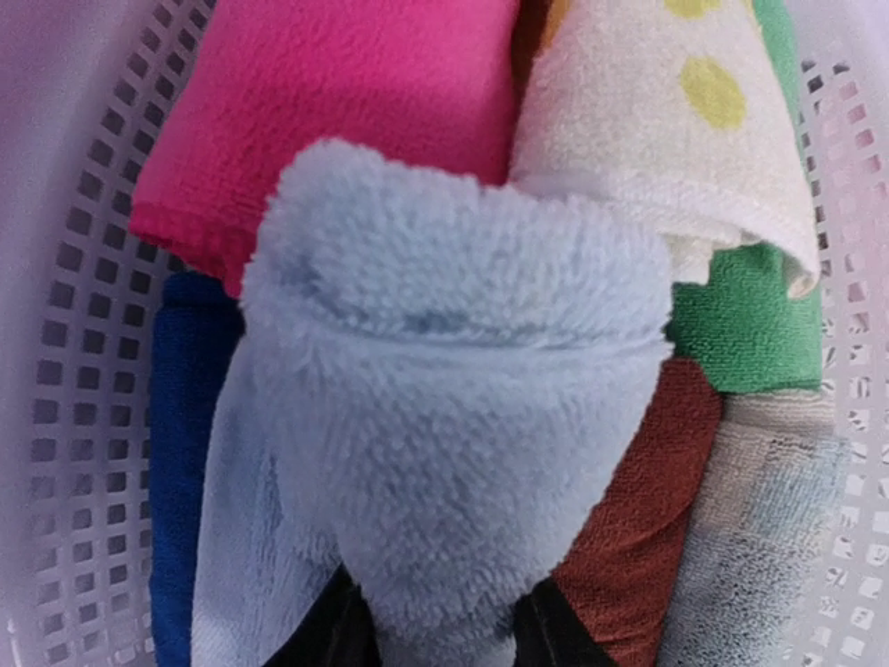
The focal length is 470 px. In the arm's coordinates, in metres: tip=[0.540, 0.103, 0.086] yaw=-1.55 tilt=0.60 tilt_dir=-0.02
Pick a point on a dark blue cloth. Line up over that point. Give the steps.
Dark blue cloth: pixel (199, 323)
Where the gripper would land: (441, 566)
Error right in the picture ≈ -0.065 m
Error up in the picture ≈ 0.056 m
Picture right, in the arm's axes = (cos(yaw), sin(yaw)) = (cos(-1.55), sin(-1.55)) = (0.021, -1.000)
Picture up, in the arm's axes = (-sin(yaw), cos(yaw)) = (1.000, 0.021)
Move = error right × picture right + error up × picture up = -0.065 × (0.021, -1.000) + 0.056 × (1.000, 0.021) = (0.055, 0.066) m
Target = tip + move = (0.540, 0.103) + (0.055, 0.066) = (0.595, 0.169) m
Distance to move = √(0.055² + 0.066²) = 0.086 m
Lined up before moving (within 0.02 m)? 0.086 ≥ 0.02, so no
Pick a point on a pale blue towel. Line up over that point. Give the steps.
Pale blue towel: pixel (442, 375)
Where the gripper would land: (441, 566)
Error right in the picture ≈ 0.000 m
Error up in the picture ≈ 0.040 m
Picture right, in the arm's axes = (cos(yaw), sin(yaw)) = (cos(-1.55), sin(-1.55)) = (0.021, -1.000)
Picture up, in the arm's axes = (-sin(yaw), cos(yaw)) = (1.000, 0.021)
Move = error right × picture right + error up × picture up = 0.000 × (0.021, -1.000) + 0.040 × (1.000, 0.021) = (0.040, 0.001) m
Target = tip + move = (0.540, 0.103) + (0.040, 0.001) = (0.580, 0.104) m
Distance to move = √(0.040² + 0.001²) = 0.040 m
Lined up before moving (within 0.02 m)? 0.040 ≥ 0.02, so no
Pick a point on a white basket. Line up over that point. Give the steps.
White basket: pixel (85, 110)
Where the gripper would land: (441, 566)
Error right in the picture ≈ -0.097 m
Error up in the picture ≈ 0.110 m
Picture right, in the arm's axes = (cos(yaw), sin(yaw)) = (cos(-1.55), sin(-1.55)) = (0.021, -1.000)
Picture up, in the arm's axes = (-sin(yaw), cos(yaw)) = (1.000, 0.021)
Move = error right × picture right + error up × picture up = -0.097 × (0.021, -1.000) + 0.110 × (1.000, 0.021) = (0.108, 0.099) m
Target = tip + move = (0.540, 0.103) + (0.108, 0.099) = (0.648, 0.202) m
Distance to move = √(0.108² + 0.099²) = 0.147 m
Lined up before moving (within 0.02 m)? 0.147 ≥ 0.02, so no
